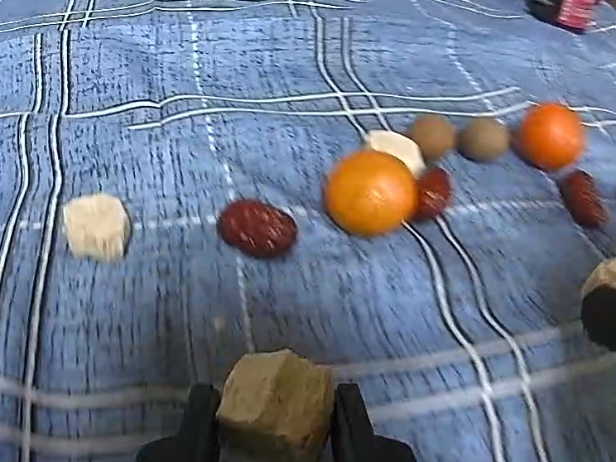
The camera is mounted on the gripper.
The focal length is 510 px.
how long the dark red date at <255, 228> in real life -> 1.0 inches.
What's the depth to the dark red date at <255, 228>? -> 6.5 inches.
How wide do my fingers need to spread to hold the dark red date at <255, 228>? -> 0.7 inches.
